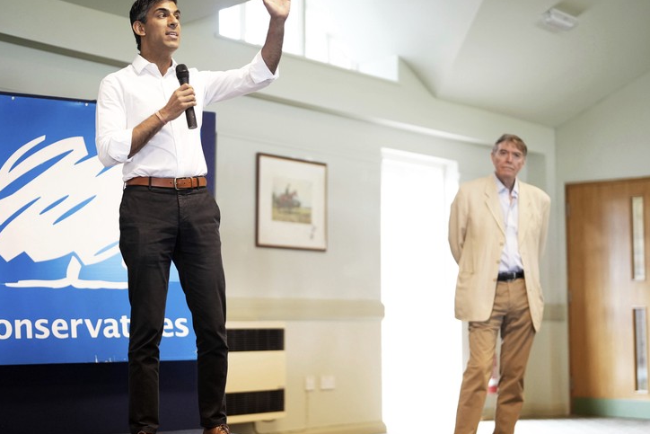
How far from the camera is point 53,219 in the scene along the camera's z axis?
3658mm

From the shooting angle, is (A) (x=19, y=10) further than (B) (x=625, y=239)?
No

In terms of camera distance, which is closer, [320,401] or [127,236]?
[127,236]

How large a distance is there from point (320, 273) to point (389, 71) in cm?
172

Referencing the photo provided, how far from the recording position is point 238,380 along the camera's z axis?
514 cm

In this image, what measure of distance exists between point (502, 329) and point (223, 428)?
1.90 metres

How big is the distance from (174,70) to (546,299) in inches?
218

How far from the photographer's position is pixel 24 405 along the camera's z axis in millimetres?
3545

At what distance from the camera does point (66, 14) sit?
458cm

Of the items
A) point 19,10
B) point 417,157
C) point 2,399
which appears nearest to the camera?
point 2,399

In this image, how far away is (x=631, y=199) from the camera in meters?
7.22

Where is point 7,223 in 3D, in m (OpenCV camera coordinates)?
(-1.34, 0.03, 3.56)

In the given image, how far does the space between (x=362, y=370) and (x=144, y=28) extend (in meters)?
3.98

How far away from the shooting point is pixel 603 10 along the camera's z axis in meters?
6.18

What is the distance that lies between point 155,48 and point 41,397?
1.72 meters

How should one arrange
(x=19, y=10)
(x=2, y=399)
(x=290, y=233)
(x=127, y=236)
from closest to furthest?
(x=127, y=236)
(x=2, y=399)
(x=19, y=10)
(x=290, y=233)

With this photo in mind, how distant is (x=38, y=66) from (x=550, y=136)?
4.81 metres

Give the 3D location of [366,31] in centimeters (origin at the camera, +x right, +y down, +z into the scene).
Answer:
(32, -141, 647)

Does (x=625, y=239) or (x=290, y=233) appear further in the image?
(x=625, y=239)

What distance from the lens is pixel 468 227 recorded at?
13.9 feet

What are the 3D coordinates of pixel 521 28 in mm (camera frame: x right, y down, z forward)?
(1414, -1359, 6173)

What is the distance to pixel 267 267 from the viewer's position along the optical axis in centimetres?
566

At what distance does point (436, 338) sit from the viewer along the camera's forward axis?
23.2ft
